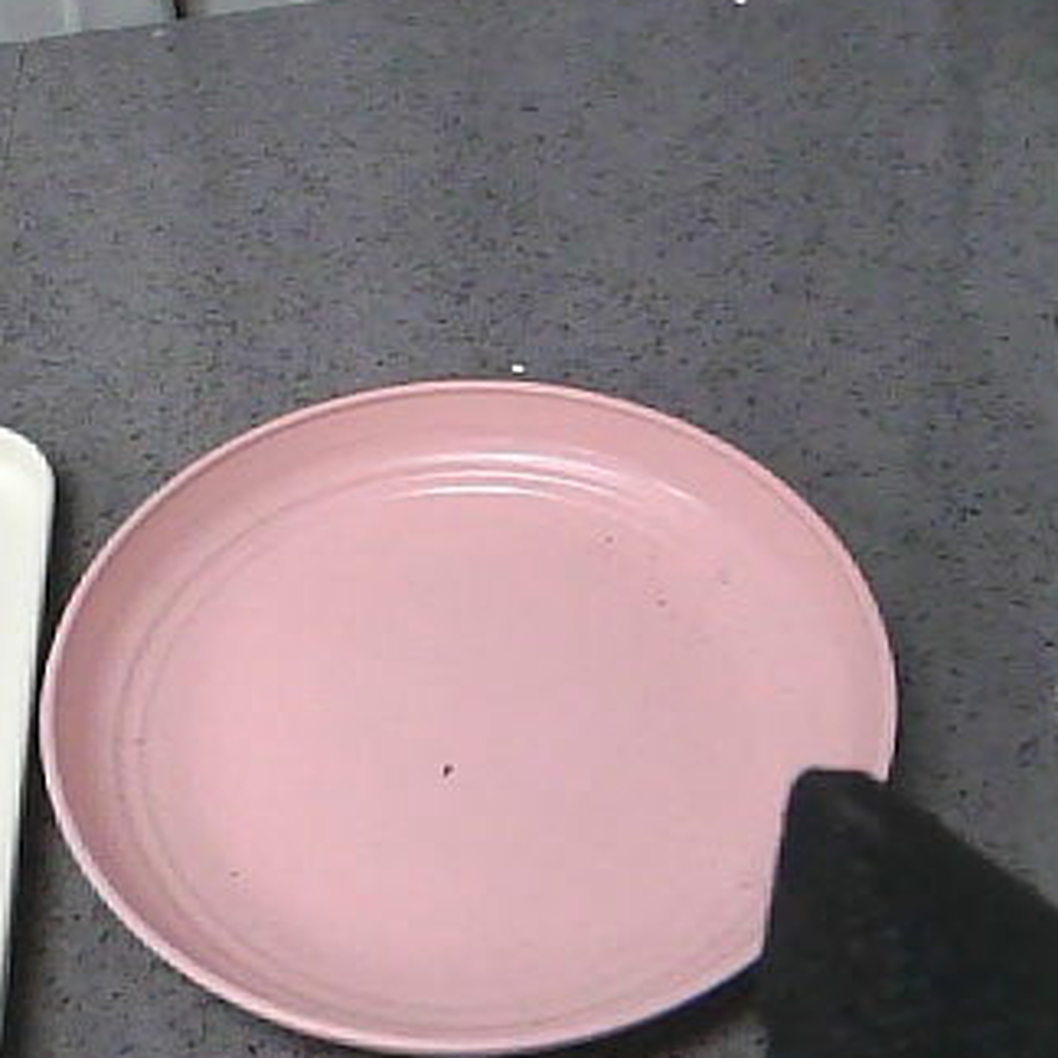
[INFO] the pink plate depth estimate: 406 mm
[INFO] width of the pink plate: 196 mm
